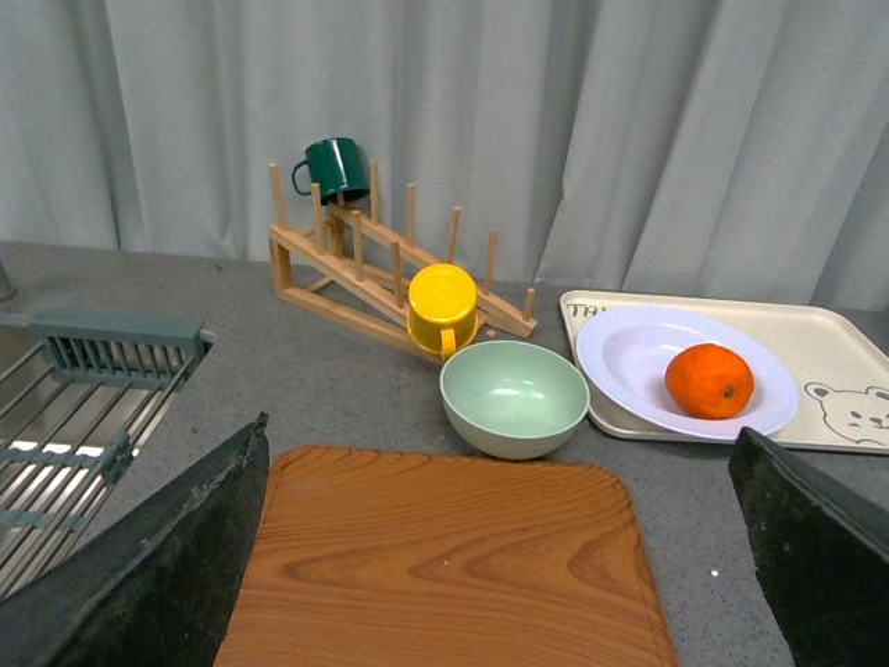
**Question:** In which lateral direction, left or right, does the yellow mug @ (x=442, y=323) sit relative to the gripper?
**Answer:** left

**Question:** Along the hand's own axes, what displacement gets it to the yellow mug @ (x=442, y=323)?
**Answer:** Left by 0.4 in, then down by 7.2 in, then forward by 15.4 in

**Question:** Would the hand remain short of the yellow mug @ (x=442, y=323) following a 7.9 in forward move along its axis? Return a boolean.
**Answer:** True

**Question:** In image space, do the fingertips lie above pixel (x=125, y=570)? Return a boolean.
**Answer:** True

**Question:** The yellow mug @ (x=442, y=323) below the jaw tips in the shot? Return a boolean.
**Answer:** False

